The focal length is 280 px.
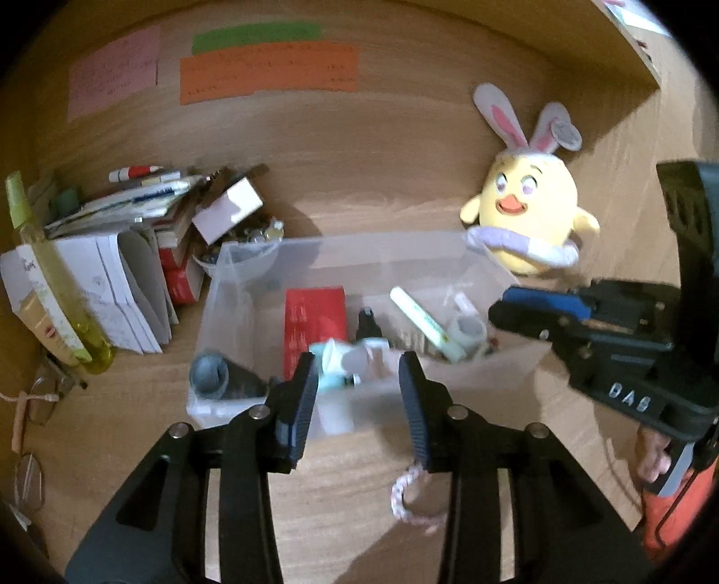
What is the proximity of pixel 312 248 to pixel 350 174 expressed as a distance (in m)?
0.143

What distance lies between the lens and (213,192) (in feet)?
0.736

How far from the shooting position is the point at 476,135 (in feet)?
1.106

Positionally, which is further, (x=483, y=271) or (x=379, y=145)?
(x=379, y=145)

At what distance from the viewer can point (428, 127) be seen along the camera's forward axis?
317 mm

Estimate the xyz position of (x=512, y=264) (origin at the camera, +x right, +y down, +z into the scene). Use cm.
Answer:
(20.3, -3.5, 32.4)

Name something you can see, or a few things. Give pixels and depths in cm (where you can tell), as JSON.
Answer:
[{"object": "pale green tube", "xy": [423, 321], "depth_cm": 25.2}, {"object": "red packet", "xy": [315, 315], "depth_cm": 23.9}, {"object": "mint-capped bottle", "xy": [333, 360], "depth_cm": 15.9}, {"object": "yellow-green bottle", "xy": [50, 279]}, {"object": "clear plastic bin", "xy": [252, 265]}, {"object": "tape roll", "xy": [468, 330], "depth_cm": 24.7}]

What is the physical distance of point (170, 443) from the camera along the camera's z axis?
0.057 m

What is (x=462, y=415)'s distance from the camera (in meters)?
0.073

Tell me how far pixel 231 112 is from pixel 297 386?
0.304m

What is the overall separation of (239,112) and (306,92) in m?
0.080

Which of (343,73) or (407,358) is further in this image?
(343,73)

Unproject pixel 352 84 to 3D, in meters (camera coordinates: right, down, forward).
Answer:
(-0.007, -0.243, 0.260)

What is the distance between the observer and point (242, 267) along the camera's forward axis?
0.246 m

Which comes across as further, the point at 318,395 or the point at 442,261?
the point at 442,261

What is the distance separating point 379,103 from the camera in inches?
11.11

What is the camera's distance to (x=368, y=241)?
262 millimetres

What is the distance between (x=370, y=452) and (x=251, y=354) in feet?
0.439
